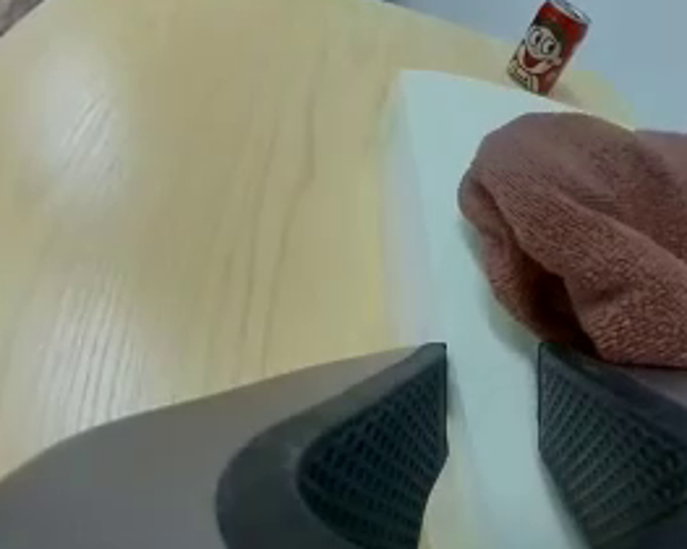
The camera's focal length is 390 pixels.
The depth of the cloth at <659, 228> is 0.072 m.
Checking pixel <299, 40> against pixel <424, 215>, the farther from the camera turns out to be pixel <299, 40>.
From the viewpoint of this photo, pixel <353, 474> is 0.090 m away.
The depth gap between pixel <570, 490> and the farther pixel <231, 333> is 0.058 m.
Between pixel <231, 333> and pixel <299, 40>, the distance is 0.224 m.
The range from the camera to pixel <633, 239> is 0.082 m.
Pixel <575, 508> lies at roughly 0.101 m from the camera.
